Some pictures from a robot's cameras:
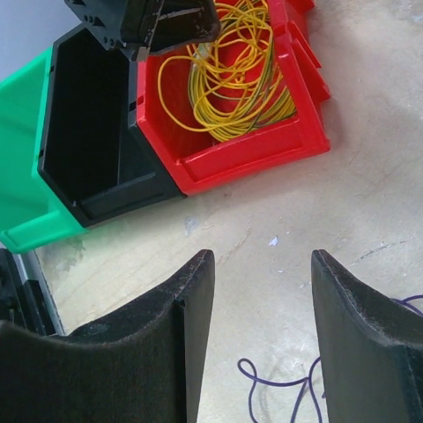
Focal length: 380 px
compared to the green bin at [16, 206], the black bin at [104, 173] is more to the right in this shot.
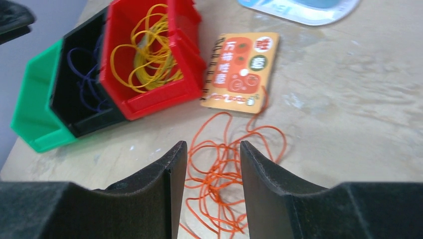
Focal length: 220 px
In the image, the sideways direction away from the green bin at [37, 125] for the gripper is right.
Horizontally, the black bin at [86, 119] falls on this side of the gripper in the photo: left
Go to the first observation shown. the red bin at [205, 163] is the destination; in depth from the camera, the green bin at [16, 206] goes closer
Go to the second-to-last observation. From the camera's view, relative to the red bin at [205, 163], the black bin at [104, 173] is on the left.
